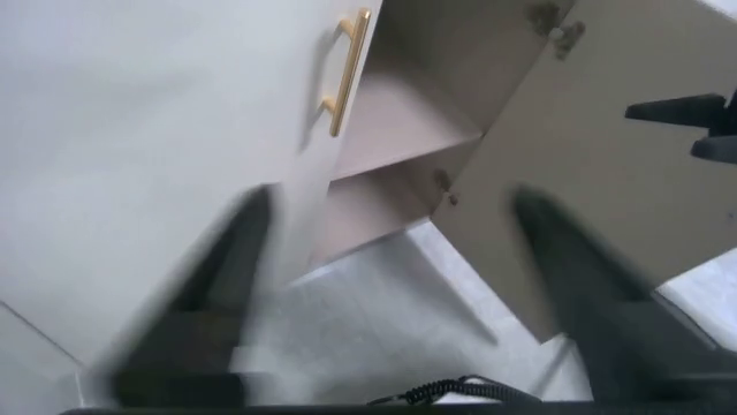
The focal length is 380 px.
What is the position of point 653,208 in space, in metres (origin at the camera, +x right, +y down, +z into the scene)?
(0.470, -0.007, 0.614)

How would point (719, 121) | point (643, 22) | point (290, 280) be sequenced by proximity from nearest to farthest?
point (719, 121), point (643, 22), point (290, 280)

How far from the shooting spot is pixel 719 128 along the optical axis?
307 millimetres

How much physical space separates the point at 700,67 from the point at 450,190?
0.528m

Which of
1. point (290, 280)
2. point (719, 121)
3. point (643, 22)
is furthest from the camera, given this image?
point (290, 280)

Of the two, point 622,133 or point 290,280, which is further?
point 290,280

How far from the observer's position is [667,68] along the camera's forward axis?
529 millimetres

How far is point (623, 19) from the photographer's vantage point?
54.7cm

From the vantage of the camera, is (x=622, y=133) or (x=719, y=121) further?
(x=622, y=133)

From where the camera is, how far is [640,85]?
563mm

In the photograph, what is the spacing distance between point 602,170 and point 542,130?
12.6 centimetres

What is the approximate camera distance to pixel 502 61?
28.06 inches

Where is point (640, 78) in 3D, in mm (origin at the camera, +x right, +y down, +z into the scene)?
(409, -200, 559)

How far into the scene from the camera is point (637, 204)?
631mm

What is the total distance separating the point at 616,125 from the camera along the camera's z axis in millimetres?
609

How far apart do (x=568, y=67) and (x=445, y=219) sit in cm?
48.3

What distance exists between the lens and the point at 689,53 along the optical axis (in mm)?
503

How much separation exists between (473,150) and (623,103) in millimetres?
309

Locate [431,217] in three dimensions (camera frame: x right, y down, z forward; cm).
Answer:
(17.5, 1.4, 104.4)

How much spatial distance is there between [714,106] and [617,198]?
386mm

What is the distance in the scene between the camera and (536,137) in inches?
28.48

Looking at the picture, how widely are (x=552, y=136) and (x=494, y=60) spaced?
0.183m
